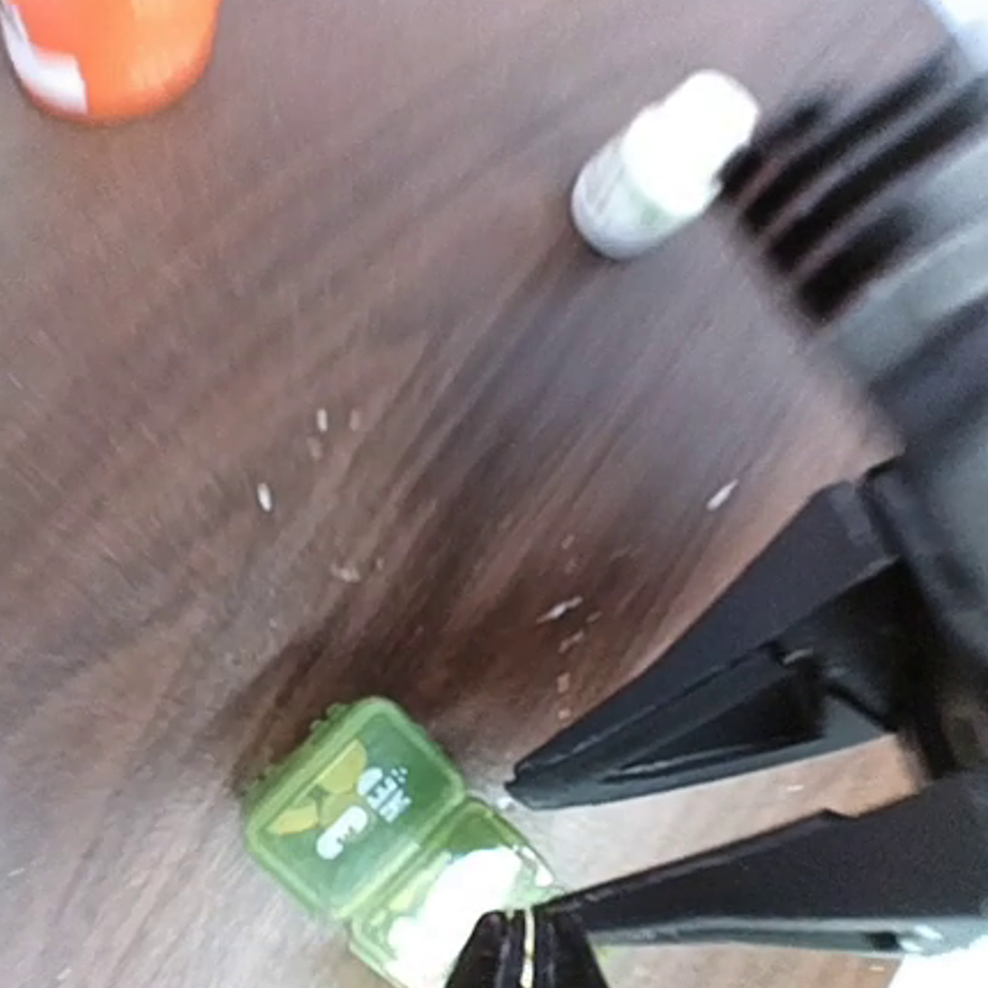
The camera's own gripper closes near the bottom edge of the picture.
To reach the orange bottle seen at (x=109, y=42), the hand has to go left.
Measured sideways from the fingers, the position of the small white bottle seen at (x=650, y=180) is 3 cm right.
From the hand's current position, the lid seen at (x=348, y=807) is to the left.
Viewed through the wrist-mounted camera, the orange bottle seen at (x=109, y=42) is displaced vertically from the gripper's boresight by 13 cm up.
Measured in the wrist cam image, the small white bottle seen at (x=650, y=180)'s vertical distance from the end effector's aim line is 10 cm up.
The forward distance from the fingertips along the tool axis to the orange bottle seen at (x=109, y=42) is 9 cm.
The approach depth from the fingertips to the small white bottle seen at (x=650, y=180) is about 14 cm.
